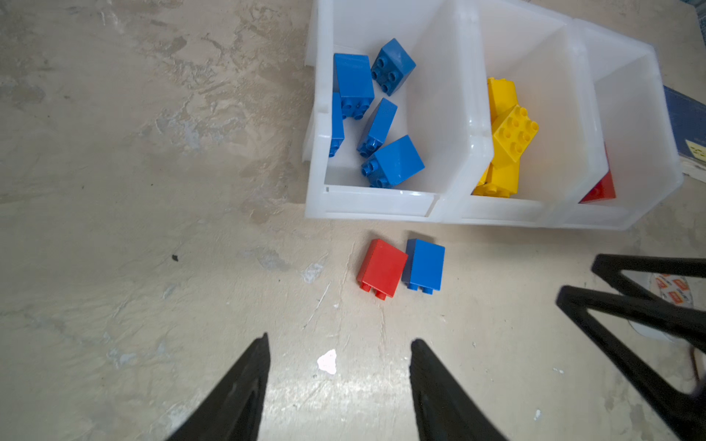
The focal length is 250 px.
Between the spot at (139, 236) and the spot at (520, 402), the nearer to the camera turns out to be the spot at (139, 236).
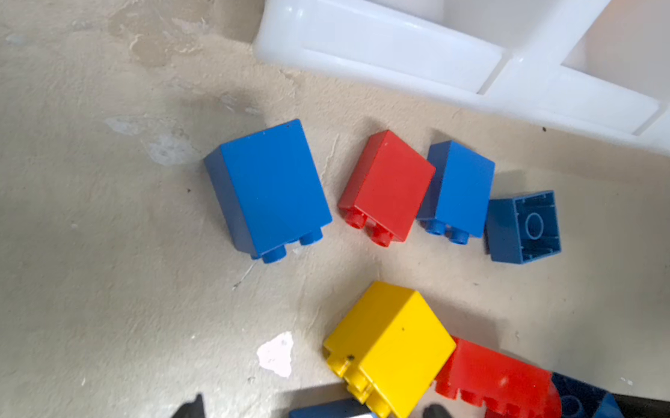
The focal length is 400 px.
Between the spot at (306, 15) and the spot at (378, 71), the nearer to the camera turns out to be the spot at (306, 15).
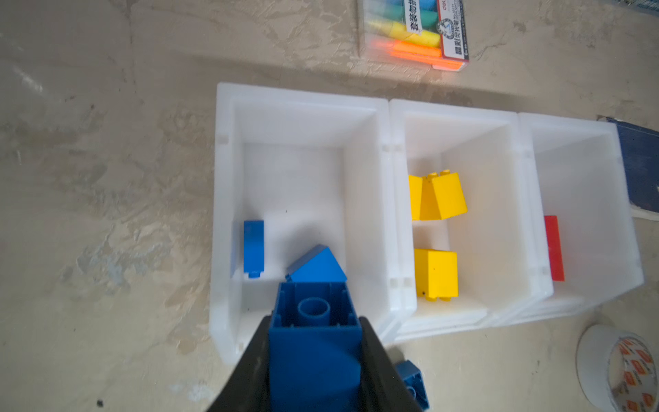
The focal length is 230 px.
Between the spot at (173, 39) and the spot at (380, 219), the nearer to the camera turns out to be the spot at (380, 219).
